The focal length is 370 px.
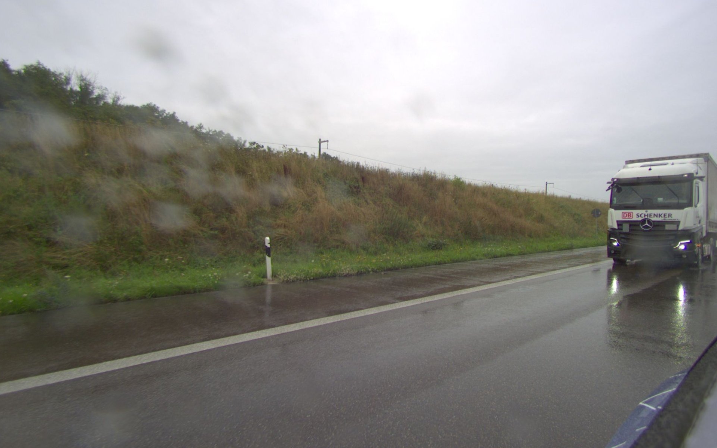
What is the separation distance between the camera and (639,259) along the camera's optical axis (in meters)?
12.9

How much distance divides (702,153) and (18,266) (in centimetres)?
2180

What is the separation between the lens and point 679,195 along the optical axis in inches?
518

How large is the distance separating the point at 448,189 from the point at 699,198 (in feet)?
46.5

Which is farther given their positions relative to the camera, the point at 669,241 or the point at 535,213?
the point at 535,213

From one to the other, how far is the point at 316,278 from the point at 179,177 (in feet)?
25.0

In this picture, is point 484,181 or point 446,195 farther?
point 484,181

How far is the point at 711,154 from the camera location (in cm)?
1384

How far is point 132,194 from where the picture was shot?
1112cm

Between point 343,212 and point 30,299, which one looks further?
point 343,212

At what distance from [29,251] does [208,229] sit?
4.37m

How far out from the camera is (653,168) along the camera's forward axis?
1312 cm

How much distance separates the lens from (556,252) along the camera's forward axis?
20.2m

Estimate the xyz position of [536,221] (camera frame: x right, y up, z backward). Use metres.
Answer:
(13.92, 0.23, -29.16)

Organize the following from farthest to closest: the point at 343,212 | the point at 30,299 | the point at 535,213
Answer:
the point at 535,213 > the point at 343,212 > the point at 30,299

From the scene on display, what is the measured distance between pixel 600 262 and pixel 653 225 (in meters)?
2.04

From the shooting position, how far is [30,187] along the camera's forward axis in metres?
10.6

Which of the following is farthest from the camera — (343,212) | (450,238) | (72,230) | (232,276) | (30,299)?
(450,238)

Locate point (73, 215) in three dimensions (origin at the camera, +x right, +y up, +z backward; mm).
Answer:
(-7803, 210, -10045)

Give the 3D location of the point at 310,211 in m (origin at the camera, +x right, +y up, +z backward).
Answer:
(-2.02, 0.52, -15.77)

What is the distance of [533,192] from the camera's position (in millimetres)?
38019

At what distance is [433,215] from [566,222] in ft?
55.1

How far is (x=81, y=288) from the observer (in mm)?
6989
